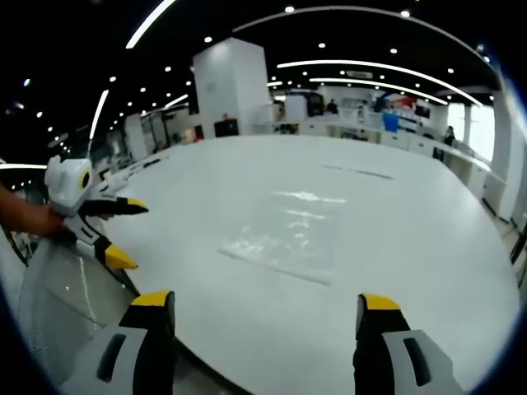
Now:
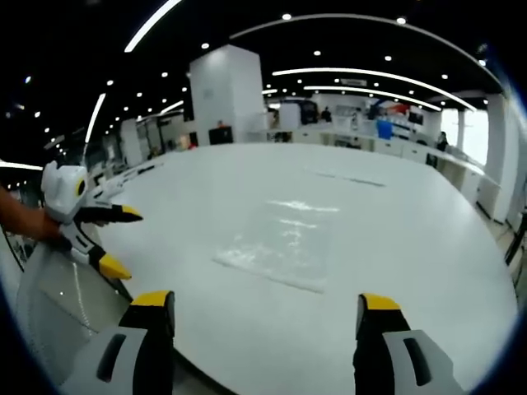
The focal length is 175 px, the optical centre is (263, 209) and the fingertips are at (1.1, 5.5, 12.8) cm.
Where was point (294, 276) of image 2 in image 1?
[301, 268]
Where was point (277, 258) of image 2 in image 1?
[284, 249]
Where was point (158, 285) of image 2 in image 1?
[163, 279]
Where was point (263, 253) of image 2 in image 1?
[270, 244]
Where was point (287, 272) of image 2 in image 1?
[294, 263]
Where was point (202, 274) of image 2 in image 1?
[209, 266]
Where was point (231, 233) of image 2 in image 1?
[238, 224]
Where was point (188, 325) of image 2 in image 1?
[191, 318]
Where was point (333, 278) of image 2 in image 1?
[339, 270]
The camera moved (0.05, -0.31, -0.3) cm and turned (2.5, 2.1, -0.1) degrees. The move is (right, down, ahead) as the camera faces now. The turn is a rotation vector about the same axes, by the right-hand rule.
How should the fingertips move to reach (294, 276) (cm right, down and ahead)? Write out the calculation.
Match in image 1: (301, 268)
Lens distortion: small
Corrected for the turn = (301, 268) rotated by (-2.5, -2.1, 0.1) degrees = (295, 276)
Parallax in x = 295 − 294 = 1 px, too small to triangulate
Estimated depth ≈ 22.0 cm
Right of the camera ≈ 4.1 cm
Down from the camera ≈ 9.1 cm
Offset = (right, down, depth) − fingertips = (4.1, 9.1, 22.0) − (1.1, 5.5, 12.8) = (3.0, 3.6, 9.2) cm
If I closed now, would that point be between the fingertips? no
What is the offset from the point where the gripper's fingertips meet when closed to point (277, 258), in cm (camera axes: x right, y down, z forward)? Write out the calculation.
Match in image 1: (284, 249)
Lens distortion: small
Corrected for the turn = (284, 249) rotated by (-2.5, -2.1, 0.1) degrees = (278, 257)
Parallax in x = 278 − 277 = 1 px, too small to triangulate
Estimated depth ≈ 25.2 cm
Right of the camera ≈ 2.0 cm
Down from the camera ≈ 7.3 cm
Offset = (right, down, depth) − fingertips = (2.0, 7.3, 25.2) − (1.1, 5.5, 12.8) = (0.9, 1.8, 12.4) cm
If I closed now, would that point be between the fingertips? no
